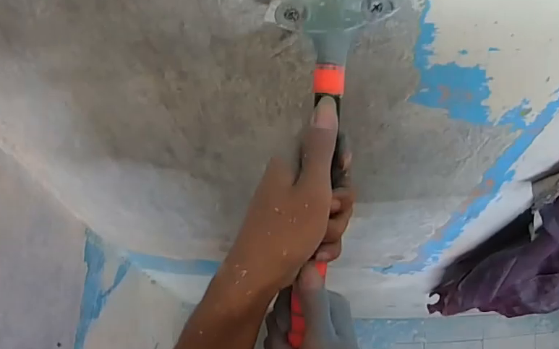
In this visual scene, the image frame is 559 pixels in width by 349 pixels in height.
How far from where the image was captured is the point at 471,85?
405 millimetres

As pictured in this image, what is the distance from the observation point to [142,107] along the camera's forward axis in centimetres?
48.2

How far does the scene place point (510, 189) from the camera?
607 millimetres

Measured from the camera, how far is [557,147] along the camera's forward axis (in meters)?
0.514

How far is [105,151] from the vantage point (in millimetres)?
597

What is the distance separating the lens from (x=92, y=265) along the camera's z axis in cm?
99.0

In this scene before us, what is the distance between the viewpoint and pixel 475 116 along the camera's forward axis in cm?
45.2

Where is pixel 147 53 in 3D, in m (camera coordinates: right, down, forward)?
(-0.123, -0.114, 0.395)

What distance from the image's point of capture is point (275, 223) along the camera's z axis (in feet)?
0.917

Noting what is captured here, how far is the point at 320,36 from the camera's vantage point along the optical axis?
0.297 metres

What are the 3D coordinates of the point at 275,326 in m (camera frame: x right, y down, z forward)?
(-0.001, 0.119, 0.336)

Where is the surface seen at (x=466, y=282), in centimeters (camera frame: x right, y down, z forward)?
(40.1, 23.5, 87.3)
